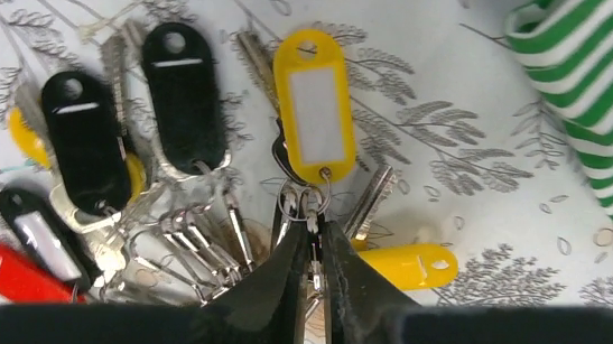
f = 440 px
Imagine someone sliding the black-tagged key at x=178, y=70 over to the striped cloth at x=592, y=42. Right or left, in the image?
Right
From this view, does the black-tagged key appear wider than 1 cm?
Yes
